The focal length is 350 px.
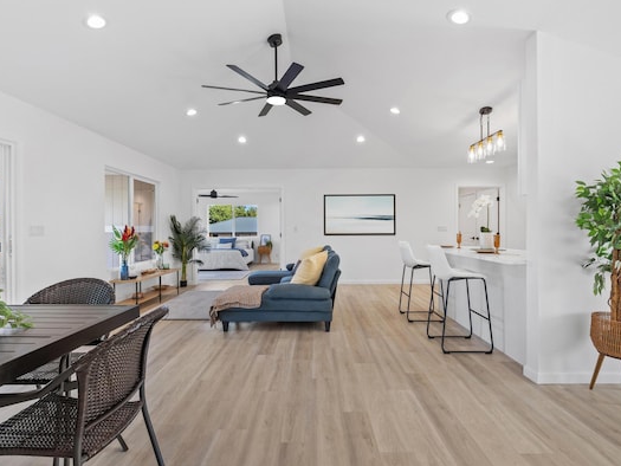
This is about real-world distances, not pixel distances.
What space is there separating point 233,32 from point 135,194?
3.72 meters

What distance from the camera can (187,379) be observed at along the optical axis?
8.99 feet

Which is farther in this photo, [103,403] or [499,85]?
[499,85]

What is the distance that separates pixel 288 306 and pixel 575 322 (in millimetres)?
2618

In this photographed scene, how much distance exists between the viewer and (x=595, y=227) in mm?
2330

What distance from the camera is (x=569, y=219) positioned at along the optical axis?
259 centimetres

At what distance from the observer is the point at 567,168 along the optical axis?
2596 millimetres

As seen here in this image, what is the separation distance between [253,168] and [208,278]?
9.06 ft

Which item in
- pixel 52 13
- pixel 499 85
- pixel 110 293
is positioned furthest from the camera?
pixel 499 85

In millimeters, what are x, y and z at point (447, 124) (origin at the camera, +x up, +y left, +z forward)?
(1549, -1960, 4890)

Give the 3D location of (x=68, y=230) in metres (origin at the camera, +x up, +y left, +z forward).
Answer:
(0.04, 2.93, 4.22)

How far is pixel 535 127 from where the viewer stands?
103 inches

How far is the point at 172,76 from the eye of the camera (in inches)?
156

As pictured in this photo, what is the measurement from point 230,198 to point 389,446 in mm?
9842

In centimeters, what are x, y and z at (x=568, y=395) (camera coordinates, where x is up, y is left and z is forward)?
(-114, -181, 243)

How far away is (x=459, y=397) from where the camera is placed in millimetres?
2387

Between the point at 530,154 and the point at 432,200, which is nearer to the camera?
the point at 530,154

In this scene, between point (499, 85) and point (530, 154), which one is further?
point (499, 85)

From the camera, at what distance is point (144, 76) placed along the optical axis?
381cm

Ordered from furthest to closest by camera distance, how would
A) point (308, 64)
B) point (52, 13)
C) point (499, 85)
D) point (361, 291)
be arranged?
point (361, 291) > point (308, 64) > point (499, 85) > point (52, 13)

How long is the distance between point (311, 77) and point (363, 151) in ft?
7.90

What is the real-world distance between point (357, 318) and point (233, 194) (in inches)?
318

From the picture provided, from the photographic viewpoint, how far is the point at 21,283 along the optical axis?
11.7 ft
